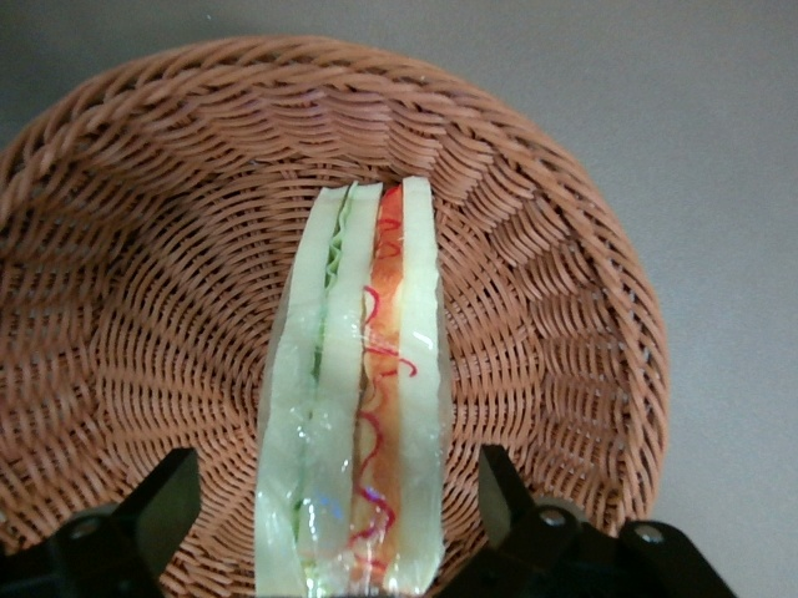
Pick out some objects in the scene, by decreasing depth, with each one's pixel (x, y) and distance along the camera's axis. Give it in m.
- brown wicker basket: [152, 218]; 0.213 m
- wrapped sandwich: [353, 421]; 0.133 m

